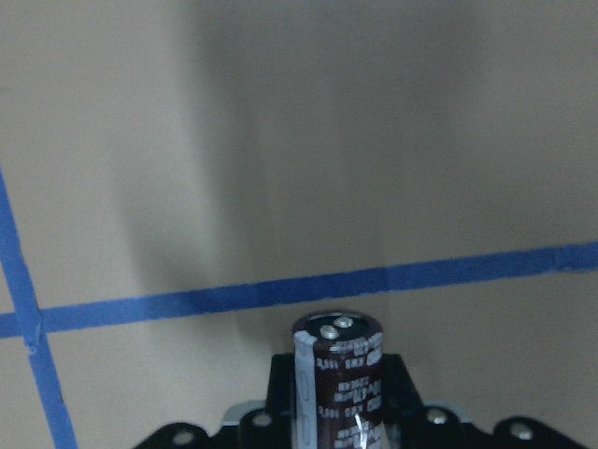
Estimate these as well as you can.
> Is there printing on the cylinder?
Yes, there is pale printing on its dark side.
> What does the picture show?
A dark cylindrical capacitor with two metal terminals sits at a black gripper, above a pale surface marked with blue lines.
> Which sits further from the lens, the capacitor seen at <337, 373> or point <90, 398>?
Point <90, 398> is more distant.
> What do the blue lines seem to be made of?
Adhesive tape
